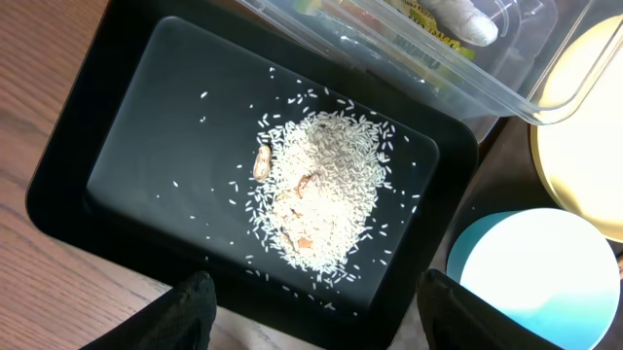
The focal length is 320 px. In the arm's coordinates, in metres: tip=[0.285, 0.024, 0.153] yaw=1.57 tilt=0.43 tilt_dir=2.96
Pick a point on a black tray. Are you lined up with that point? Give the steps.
Black tray: pixel (90, 222)
Where the gripper would land: (296, 211)
Error right in the image ≈ -0.158 m
Error up in the image ≈ -0.010 m
Image right, in the arm's axes = (cos(yaw), sin(yaw)) = (cos(1.57), sin(1.57)) = (0.001, 1.000)
Image up, in the arm's axes = (-sin(yaw), cos(yaw)) = (-1.000, 0.001)
Move = error right × image right + error up × image up = -0.158 × (0.001, 1.000) + (-0.010) × (-1.000, 0.001) = (0.010, -0.158) m
Goal = tip + move = (0.285, 0.024) + (0.010, -0.158) = (0.295, -0.134) m
Length of the move = √(0.010² + (-0.158)²) = 0.158 m
Lined up (within 0.02 m)? 0.158 ≥ 0.02, so no
